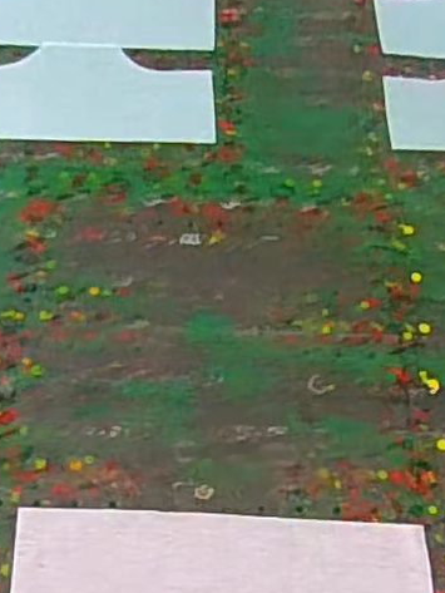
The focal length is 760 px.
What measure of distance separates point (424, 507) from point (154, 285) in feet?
0.986

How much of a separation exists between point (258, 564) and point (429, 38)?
66.3cm

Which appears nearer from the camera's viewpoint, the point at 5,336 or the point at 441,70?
the point at 5,336

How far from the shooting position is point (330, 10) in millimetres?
957

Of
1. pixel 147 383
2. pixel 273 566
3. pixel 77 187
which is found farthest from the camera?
pixel 77 187

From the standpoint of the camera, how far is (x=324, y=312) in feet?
2.276

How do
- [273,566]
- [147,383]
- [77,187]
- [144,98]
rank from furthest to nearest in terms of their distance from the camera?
[144,98] > [77,187] > [147,383] > [273,566]

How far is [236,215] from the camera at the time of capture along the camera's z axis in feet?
2.464

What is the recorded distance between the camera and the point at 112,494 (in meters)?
0.581

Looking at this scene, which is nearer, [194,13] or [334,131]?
[334,131]

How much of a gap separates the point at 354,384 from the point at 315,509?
0.387ft

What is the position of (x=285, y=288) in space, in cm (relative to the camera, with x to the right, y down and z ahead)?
(5.7, -0.6, 70.6)

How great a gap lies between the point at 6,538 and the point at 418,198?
50.3 cm

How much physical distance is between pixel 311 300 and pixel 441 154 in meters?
0.243

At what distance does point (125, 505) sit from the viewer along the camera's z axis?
0.576 metres

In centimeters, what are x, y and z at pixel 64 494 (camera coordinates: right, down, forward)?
(-12.3, 15.4, 57.9)

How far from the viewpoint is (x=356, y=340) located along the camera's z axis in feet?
2.227

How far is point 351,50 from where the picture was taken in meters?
0.913

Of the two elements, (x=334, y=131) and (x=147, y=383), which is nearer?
(x=147, y=383)

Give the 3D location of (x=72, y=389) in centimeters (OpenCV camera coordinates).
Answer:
(-12.7, 7.8, 63.5)

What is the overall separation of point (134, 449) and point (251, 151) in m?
0.353

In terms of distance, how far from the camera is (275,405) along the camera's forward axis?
25.14 inches

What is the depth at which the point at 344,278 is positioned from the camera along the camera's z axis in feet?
2.350
